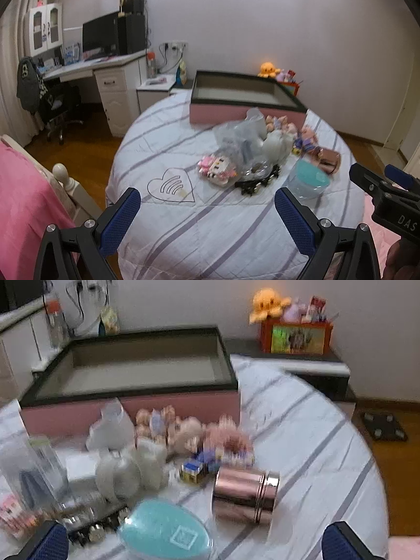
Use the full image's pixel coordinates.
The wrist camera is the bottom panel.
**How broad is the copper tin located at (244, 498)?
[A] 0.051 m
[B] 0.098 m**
A

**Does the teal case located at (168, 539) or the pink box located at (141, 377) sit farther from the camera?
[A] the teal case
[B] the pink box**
B

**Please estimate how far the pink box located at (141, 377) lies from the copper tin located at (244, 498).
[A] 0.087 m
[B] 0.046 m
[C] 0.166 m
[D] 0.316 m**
D

